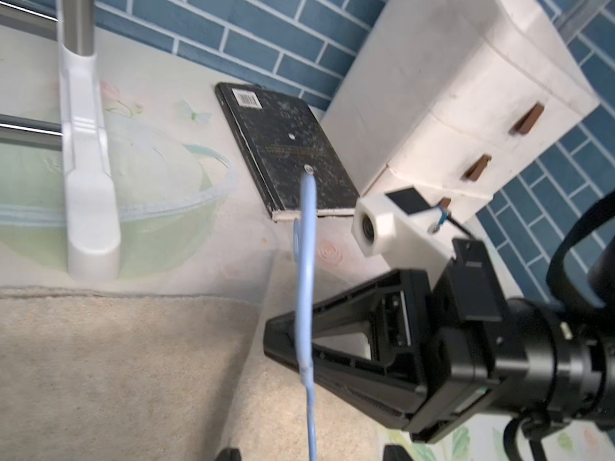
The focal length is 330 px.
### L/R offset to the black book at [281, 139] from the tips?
4.0 cm to the left to line up with the black book at [281, 139].

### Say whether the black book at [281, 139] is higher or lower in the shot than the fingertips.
In the shot, the black book at [281, 139] appears higher than the fingertips.

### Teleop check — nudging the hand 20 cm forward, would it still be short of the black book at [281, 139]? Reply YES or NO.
YES

